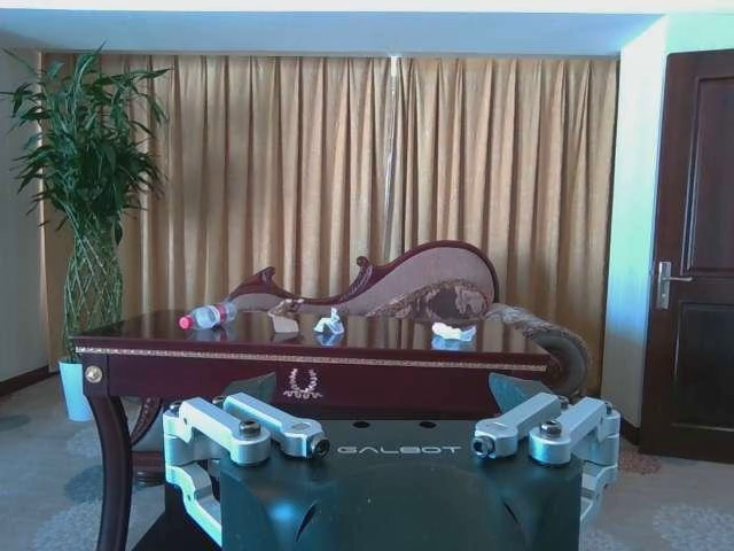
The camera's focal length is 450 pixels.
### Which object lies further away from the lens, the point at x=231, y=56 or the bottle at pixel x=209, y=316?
Looks like the point at x=231, y=56.

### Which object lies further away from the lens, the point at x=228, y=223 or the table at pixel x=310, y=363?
Looks like the point at x=228, y=223.

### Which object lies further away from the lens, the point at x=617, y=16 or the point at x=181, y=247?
Looks like the point at x=181, y=247.

